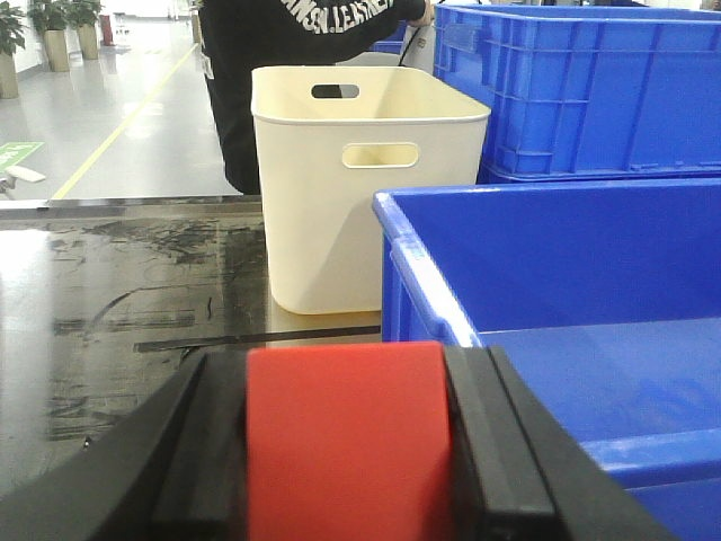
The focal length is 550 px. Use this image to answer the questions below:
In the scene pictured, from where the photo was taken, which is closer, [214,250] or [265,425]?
[265,425]

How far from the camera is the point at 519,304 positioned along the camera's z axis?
602mm

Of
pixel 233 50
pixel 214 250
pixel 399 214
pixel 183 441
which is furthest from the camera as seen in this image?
pixel 233 50

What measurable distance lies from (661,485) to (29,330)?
596 millimetres

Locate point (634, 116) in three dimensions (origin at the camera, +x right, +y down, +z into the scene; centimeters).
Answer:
(30.6, -13.8, 59.9)

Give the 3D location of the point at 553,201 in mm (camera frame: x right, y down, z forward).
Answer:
(205, -45, 556)

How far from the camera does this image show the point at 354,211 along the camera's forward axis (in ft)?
1.878

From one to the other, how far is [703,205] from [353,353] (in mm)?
615

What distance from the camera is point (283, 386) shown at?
9.3cm

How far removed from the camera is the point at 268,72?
2.738 ft

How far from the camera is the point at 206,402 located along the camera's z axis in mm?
90

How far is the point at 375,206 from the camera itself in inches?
20.05

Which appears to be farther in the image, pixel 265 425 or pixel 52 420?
pixel 52 420

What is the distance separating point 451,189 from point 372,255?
0.114 m

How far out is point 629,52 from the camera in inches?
22.31

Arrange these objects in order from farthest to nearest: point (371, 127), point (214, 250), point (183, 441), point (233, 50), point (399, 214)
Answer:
point (233, 50) > point (214, 250) > point (371, 127) > point (399, 214) > point (183, 441)

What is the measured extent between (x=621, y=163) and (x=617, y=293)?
143 millimetres

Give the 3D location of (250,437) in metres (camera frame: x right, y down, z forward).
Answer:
(-0.016, 0.031, 0.089)

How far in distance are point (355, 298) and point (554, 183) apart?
24.2cm

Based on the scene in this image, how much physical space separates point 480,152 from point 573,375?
0.801ft

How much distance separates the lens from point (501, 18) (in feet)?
1.930

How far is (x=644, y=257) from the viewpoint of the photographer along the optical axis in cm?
59.9

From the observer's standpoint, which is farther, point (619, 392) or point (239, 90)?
point (239, 90)
